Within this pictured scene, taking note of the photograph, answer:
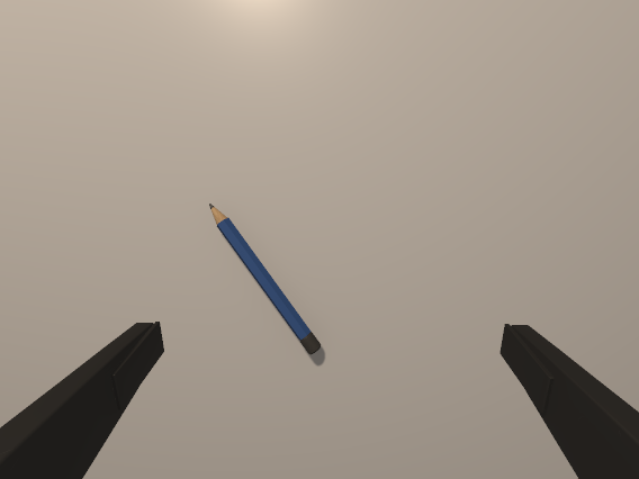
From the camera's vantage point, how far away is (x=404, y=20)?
0.772 feet

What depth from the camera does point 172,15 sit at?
0.823 feet

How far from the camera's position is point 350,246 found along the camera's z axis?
246 millimetres

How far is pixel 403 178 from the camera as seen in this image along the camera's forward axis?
0.240m

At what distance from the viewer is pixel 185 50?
251 mm

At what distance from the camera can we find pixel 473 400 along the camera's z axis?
24.3cm

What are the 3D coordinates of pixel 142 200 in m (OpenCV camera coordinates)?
(-0.124, -0.028, 0.259)

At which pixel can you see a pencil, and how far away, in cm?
[266, 281], 24.3 cm

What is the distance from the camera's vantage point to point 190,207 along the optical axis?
25.6cm

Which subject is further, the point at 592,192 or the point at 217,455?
the point at 217,455

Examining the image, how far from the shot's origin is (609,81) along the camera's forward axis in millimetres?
224

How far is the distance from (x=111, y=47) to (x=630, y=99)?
1.143ft

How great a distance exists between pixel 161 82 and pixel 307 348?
0.682 ft

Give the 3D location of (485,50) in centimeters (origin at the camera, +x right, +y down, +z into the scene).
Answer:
(10.9, -12.4, 23.1)

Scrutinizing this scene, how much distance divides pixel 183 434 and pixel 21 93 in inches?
10.58

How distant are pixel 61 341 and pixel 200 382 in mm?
106
